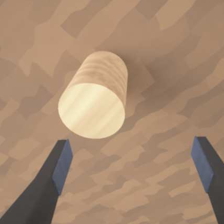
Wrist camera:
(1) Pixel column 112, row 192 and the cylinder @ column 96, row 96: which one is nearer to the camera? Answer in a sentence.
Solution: When pixel column 112, row 192 and the cylinder @ column 96, row 96 are compared by distance to the camera, the closer is the cylinder @ column 96, row 96.
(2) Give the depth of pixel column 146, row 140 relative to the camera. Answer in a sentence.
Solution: Seen from the camera, pixel column 146, row 140 lies at a depth of 17.4 cm.
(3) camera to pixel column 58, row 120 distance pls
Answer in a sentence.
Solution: By my estimate, pixel column 58, row 120 is 17.1 cm from the camera.
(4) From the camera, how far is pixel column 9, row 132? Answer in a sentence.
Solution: Relative to the camera, pixel column 9, row 132 sits at a depth of 18.5 cm.
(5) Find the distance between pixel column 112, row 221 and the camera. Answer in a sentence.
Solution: Looking through the camera, pixel column 112, row 221 is about 26.2 cm away.
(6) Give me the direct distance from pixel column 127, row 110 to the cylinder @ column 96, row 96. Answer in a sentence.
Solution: A straight line from pixel column 127, row 110 to the cylinder @ column 96, row 96 would be 6.8 cm long.
